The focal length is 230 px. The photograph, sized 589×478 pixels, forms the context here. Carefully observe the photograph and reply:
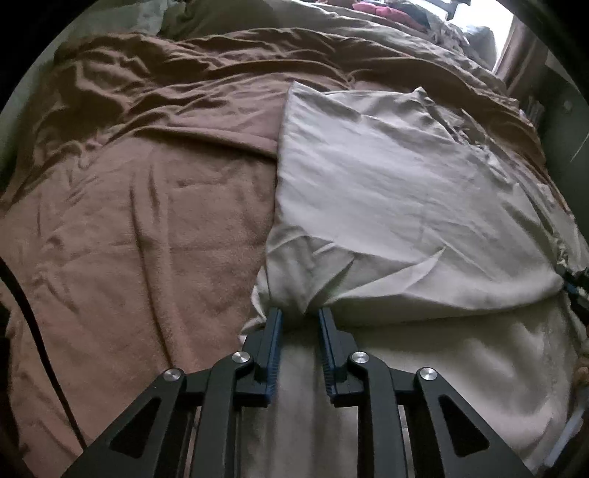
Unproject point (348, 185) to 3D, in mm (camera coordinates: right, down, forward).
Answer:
(42, -55, 172)

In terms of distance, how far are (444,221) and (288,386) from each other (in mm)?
179

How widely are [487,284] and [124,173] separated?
0.354 m

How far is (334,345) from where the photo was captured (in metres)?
0.085

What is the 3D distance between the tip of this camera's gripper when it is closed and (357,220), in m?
0.076

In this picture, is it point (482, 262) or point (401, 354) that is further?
point (482, 262)

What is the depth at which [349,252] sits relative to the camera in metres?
0.126

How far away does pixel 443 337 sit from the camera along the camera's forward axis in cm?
12.0

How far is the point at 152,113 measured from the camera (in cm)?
23.2

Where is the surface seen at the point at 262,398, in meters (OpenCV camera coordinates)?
(-0.011, 0.048, 0.065)

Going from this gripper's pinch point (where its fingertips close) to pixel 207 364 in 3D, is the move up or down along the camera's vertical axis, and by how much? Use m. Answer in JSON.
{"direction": "down", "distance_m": 0.025}

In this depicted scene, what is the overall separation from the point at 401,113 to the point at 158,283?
1.228 ft

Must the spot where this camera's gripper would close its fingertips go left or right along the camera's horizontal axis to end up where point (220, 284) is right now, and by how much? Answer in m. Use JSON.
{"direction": "left", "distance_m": 0.046}

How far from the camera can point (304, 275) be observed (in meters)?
0.121

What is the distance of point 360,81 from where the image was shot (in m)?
0.339

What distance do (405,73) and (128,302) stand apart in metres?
0.616

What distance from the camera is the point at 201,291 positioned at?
130mm

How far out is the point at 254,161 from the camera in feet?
0.630

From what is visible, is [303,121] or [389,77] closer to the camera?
[303,121]

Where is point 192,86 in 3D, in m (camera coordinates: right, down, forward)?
(-0.170, -0.279, 0.272)

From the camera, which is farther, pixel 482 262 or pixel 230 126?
pixel 230 126

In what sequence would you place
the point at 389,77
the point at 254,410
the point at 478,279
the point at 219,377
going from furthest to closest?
the point at 389,77
the point at 478,279
the point at 254,410
the point at 219,377

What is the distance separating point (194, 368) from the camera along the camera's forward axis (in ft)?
0.346

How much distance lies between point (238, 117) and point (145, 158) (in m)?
0.120

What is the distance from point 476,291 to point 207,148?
0.270 metres

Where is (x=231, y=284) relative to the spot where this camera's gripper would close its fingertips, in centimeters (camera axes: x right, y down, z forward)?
(-3.9, -1.7, 0.5)

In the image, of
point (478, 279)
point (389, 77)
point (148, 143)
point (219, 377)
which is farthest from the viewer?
point (389, 77)
